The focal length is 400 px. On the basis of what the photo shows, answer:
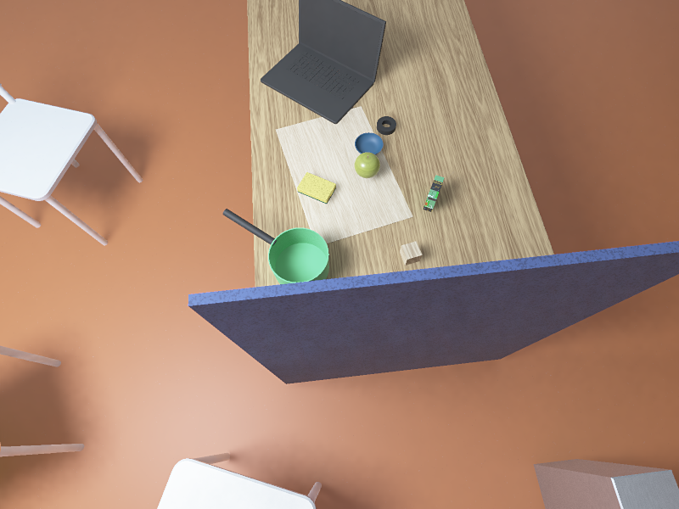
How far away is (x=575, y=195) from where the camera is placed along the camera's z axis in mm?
2069

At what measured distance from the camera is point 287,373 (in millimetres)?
1450

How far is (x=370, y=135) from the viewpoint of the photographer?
1.389m

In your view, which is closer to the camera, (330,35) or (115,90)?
(330,35)

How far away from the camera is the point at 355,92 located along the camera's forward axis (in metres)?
1.479

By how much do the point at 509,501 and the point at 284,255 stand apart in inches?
50.15

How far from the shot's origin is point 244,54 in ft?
8.247

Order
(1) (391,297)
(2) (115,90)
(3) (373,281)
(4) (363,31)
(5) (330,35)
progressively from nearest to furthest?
(3) (373,281) < (1) (391,297) < (4) (363,31) < (5) (330,35) < (2) (115,90)

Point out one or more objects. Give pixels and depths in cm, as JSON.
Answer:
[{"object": "laptop", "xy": [330, 58], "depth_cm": 154.5}, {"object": "bowl", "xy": [368, 143], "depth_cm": 139.3}, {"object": "pot", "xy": [292, 252], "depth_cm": 123.3}, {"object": "box", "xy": [434, 193], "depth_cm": 122.2}]

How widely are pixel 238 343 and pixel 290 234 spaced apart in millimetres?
374

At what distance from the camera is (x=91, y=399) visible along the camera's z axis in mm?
1708

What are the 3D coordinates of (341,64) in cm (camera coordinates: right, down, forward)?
(0.8, -71.8, 153.3)

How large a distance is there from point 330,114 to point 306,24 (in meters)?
0.376

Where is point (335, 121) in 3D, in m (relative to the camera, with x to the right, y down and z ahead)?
(-0.013, -0.468, 1.425)

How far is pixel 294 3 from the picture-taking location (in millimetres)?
1700

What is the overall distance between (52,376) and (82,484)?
1.555ft

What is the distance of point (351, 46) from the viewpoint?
1.449 m

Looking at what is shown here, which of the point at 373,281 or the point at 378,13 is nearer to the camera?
the point at 373,281
